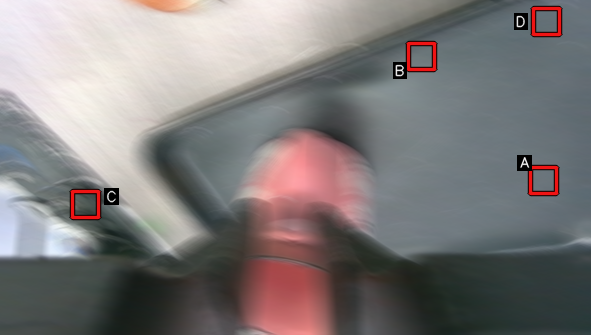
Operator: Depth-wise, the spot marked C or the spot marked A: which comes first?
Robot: The spot marked A
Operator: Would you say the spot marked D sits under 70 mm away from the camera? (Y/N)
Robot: N
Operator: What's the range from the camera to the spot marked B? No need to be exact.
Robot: 186 mm
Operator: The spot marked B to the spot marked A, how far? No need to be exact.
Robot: 137 mm
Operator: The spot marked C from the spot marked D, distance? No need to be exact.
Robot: 422 mm
